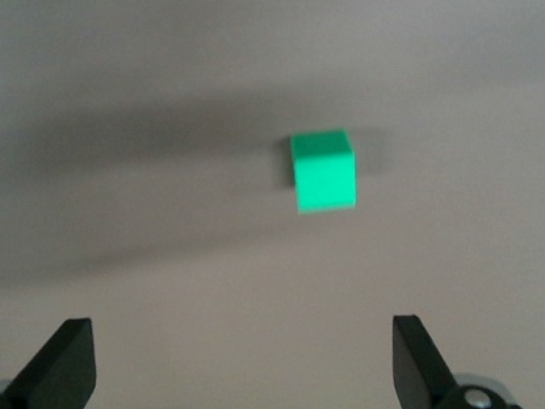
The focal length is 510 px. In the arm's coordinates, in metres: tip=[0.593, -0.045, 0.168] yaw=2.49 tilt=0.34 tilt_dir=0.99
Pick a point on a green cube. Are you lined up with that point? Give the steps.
Green cube: pixel (322, 155)
Spot straight below the gripper: (250, 110)
Error right in the image: about 0.043 m
Error up in the image: about -0.018 m
Image right, in the arm's axes = (cos(yaw), sin(yaw)) = (cos(2.49), sin(2.49)) = (-0.795, 0.606)
Image up, in the arm's axes = (-sin(yaw), cos(yaw)) = (-0.606, -0.795)
Move = error right * image right + error up * image up = 0.043 * (-0.795, 0.606) + (-0.018) * (-0.606, -0.795) = (-0.023, 0.040) m
Goal = tip + move = (0.593, -0.045) + (-0.023, 0.040) = (0.570, -0.005) m
Distance to move = sqrt((-0.023)^2 + 0.040^2) = 0.046 m
Lined up (within 0.02 m)? 0.046 >= 0.02, so no
